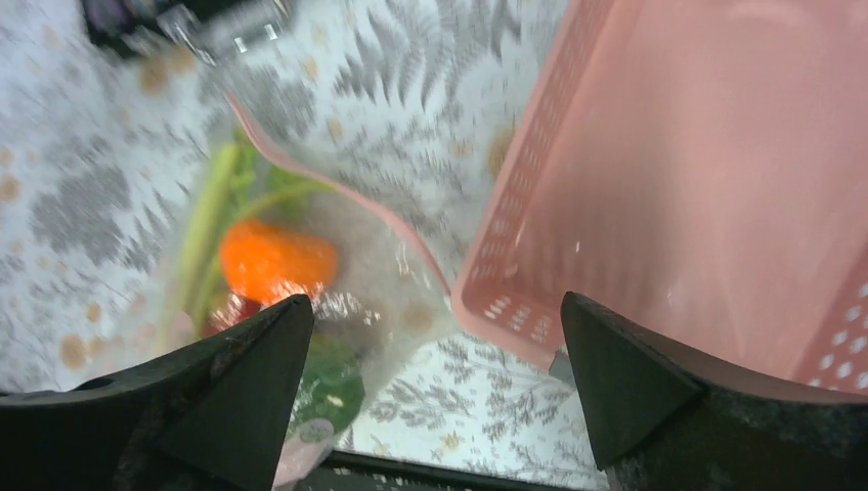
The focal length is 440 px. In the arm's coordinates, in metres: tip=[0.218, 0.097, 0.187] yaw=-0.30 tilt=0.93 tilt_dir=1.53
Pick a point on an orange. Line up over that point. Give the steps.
Orange: pixel (278, 261)
Where the gripper would land: (517, 278)
Error right in the image ~ -0.156 m
Error up in the image ~ 0.013 m
Image right, in the arm's axes = (cos(yaw), sin(yaw)) = (cos(-0.30), sin(-0.30)) = (0.955, -0.296)
Image up, in the arm's axes = (-sin(yaw), cos(yaw)) = (0.296, 0.955)
Move = error right * image right + error up * image up = -0.156 * (0.955, -0.296) + 0.013 * (0.296, 0.955) = (-0.145, 0.059) m
Target = tip + move = (0.218, 0.097) + (-0.145, 0.059) = (0.073, 0.156) m
Distance to move = sqrt((-0.145)**2 + 0.059**2) = 0.157 m
Lined up before the move (within 0.02 m)? 0.157 >= 0.02, so no
